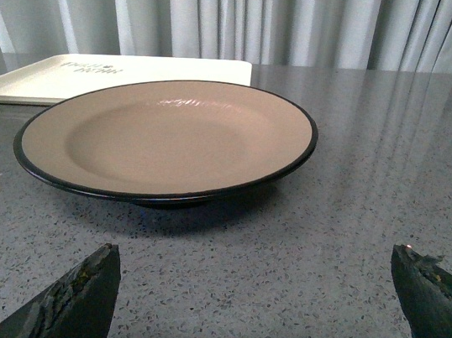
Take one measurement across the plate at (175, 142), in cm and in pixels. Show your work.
Physical size ~ 20.2 cm
Edge pixels: (15, 154), (317, 132)
Apparent size = sqrt((317 - 15)**2 + (154 - 132)**2) = 303 px
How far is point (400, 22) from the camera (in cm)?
61.1
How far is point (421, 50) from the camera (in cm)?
63.1
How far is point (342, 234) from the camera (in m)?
0.221
